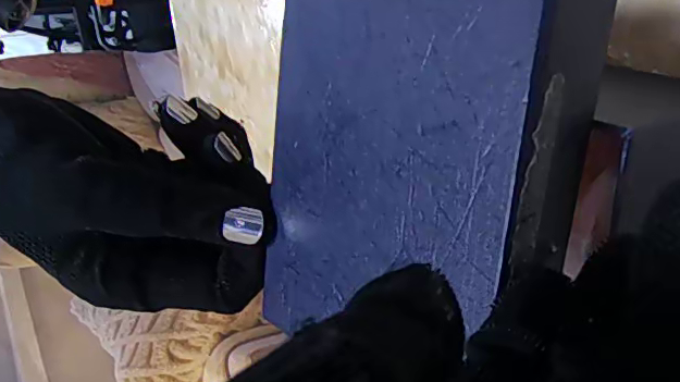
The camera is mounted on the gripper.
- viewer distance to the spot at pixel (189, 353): 54 centimeters
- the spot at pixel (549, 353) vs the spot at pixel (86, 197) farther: the spot at pixel (86, 197)
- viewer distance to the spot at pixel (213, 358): 54 centimeters
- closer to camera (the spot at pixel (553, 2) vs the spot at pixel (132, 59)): the spot at pixel (553, 2)
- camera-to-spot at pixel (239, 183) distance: 26 centimeters
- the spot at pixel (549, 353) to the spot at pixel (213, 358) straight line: 46 centimeters
